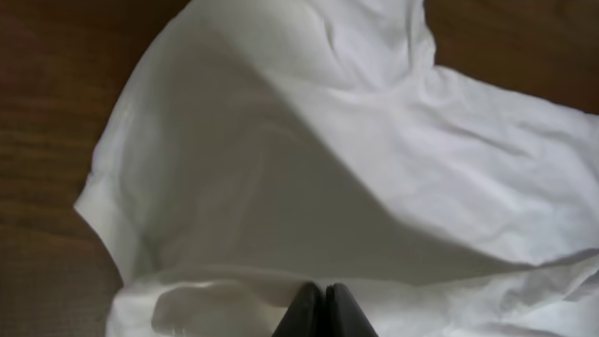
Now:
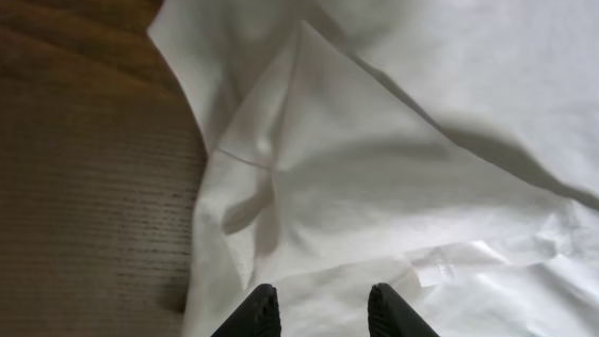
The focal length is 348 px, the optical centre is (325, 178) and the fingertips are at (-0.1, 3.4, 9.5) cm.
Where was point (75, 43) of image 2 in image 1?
[17, 220]
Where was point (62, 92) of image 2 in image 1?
[4, 256]
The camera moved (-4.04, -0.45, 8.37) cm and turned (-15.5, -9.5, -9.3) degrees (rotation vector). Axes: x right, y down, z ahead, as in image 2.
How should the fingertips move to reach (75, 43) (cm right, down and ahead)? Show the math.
Match in image 1: (17, 220)
Lens distortion: small
With the camera's turn undone = (17, 220) rotated by (15.5, 9.5, 9.3) degrees = (107, 85)
Disparity in y = 85 - 43 = 42 px
Pixels from centre = 85 - 178 = -93 px
Depth = (focal length * move down - pixels from centre * move ahead) / disparity = (348 * (-0.45) - (-93) * 8.37) / 42 = (-156.6 - (-778.41)) / 42 = 621.81 / 42 = 14.8 cm
Right of the camera ~ -10.8 cm
Down from the camera ~ -5.9 cm
From the fingertips = (right, down, depth) - fingertips = (-10.8, -5.9, 14.8) - (-0.1, 3.4, 9.5) = (-10.7, -9.3, 5.3) cm
If I closed now, would that point be between the fingertips? no
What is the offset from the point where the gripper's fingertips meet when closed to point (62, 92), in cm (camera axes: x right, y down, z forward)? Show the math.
Match in image 1: (4, 256)
Lens distortion: small
With the camera's turn undone = (4, 256) rotated by (15.5, 9.5, 9.3) degrees = (98, 115)
Disparity in x = 98 - 62 = 36 px
Pixels from centre = 98 - 325 = -227 px
Depth = (focal length * move right - pixels from centre * move ahead) / disparity = (348 * (-4.04) - (-227) * 8.37) / 36 = (-1405.92 - (-1899.99)) / 36 = 494.07 / 36 = 13.7 cm
Right of the camera = (x - centre x) * depth / focal length = (62 - 325) * 13.7 / 348 = -10.4 cm
Down from the camera = (y - centre y) * depth / focal length = (92 - 178) * 13.7 / 348 = -3.4 cm
From the fingertips = (right, down, depth) - fingertips = (-10.4, -3.4, 13.7) - (-0.1, 3.4, 9.5) = (-10.3, -6.8, 4.2) cm
If I closed now, would that point be between the fingertips? no
